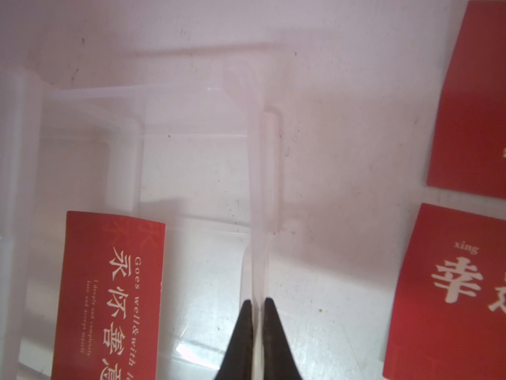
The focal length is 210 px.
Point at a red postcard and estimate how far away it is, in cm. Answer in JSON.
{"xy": [107, 329], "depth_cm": 14.1}
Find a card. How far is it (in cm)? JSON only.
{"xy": [482, 318], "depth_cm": 11.2}
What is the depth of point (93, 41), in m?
0.184
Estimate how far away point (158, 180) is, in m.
0.160
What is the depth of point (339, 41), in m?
0.134
